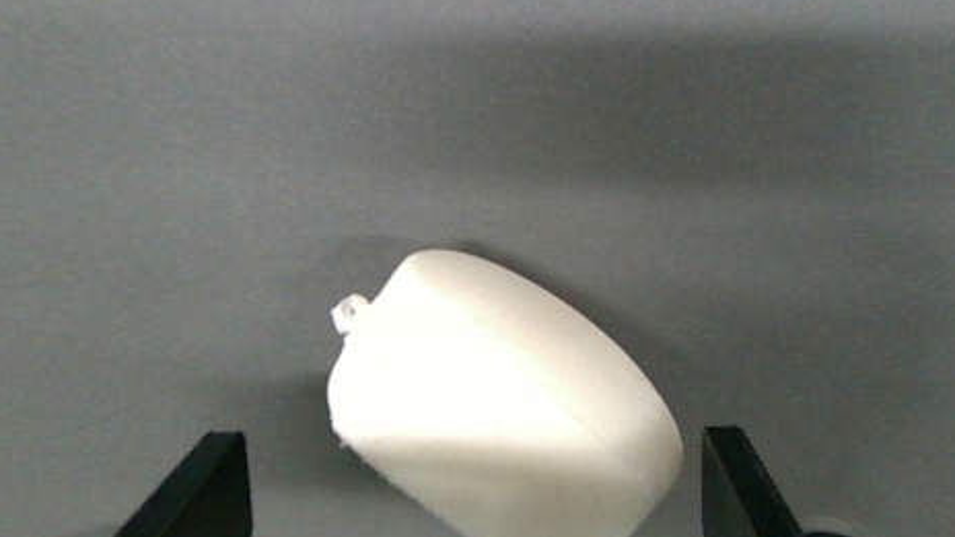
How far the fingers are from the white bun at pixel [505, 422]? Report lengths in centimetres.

3.6 cm

